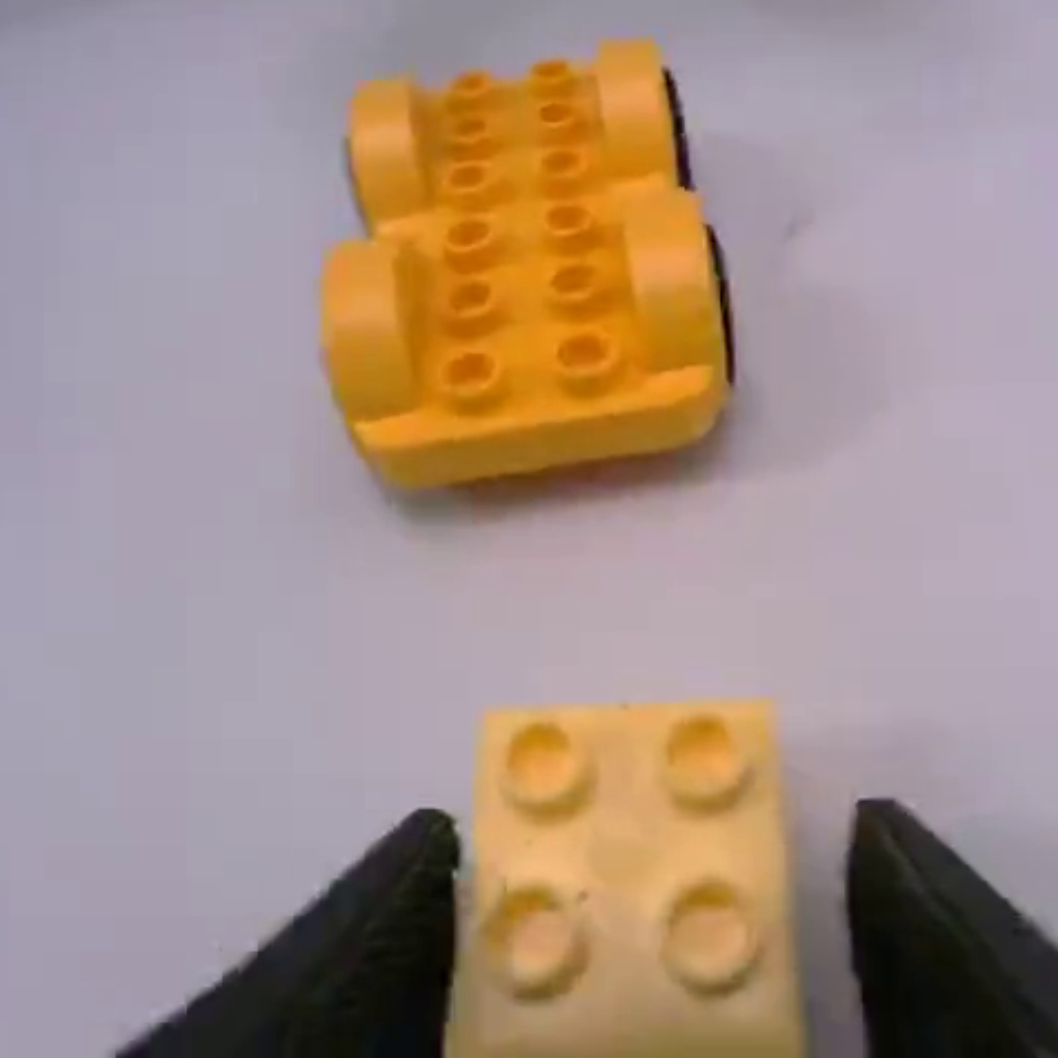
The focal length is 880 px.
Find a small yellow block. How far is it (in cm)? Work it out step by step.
Pixel: (627, 912)
Edge pixels: (472, 880), (790, 880)
Apparent span = 790 - 472 = 318 px
Actual span: about 3.0 cm
Distance = focal length * actual span / apparent span = 880 * 3.0 / 318 = 8.3 cm
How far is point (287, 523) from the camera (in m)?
0.141
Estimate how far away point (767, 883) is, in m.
0.082
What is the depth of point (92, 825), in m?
0.115
